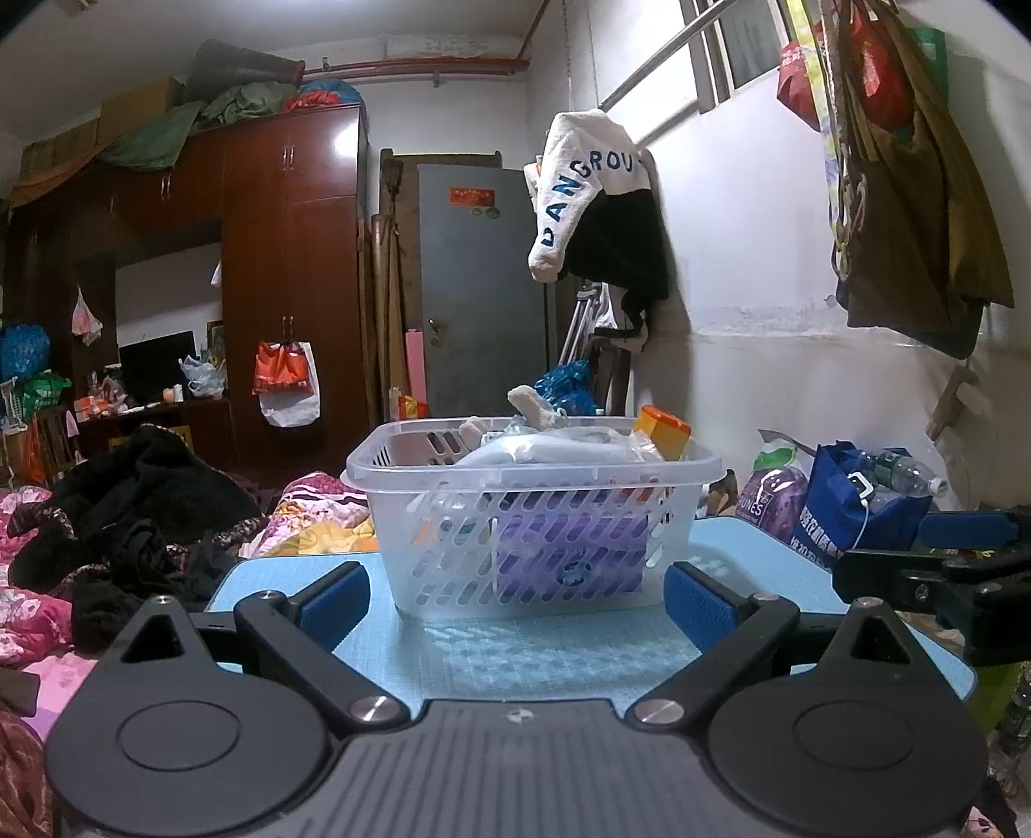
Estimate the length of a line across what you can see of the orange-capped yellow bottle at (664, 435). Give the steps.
True size ≈ 5.1 cm
Edges: (635, 421), (687, 446)
Size in pixels = √((687 − 635)² + (446 − 421)²) = 58 px
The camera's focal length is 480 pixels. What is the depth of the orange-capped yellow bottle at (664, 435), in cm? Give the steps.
Distance = focal length × true size / size in pixels = 480 × 5.1 / 58 = 42.2 cm
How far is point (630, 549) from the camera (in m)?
0.358
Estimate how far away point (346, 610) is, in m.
0.125
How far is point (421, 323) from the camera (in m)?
2.761
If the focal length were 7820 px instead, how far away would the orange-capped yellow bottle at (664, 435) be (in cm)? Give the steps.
Distance = focal length × true size / size in pixels = 7820 × 5.1 / 58 = 687.6 cm
